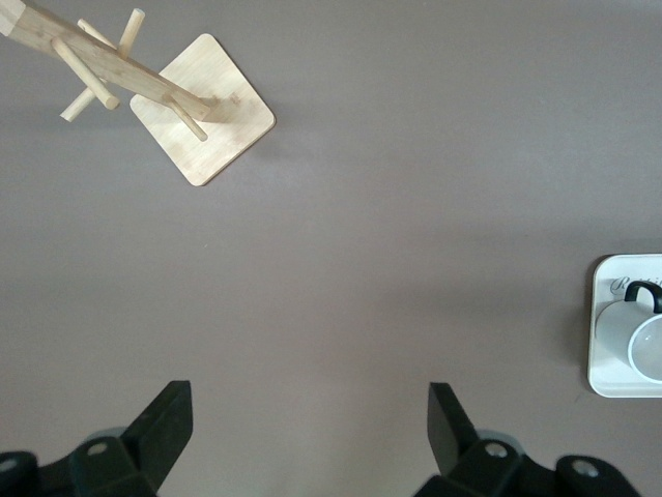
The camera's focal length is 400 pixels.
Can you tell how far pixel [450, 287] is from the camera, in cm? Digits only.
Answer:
61
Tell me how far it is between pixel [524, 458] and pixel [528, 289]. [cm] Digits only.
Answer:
55
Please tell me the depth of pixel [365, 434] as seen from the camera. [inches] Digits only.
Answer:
26
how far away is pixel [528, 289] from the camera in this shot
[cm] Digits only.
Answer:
60
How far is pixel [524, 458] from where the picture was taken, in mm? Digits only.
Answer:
105
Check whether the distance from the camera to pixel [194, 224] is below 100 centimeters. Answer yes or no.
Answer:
Yes
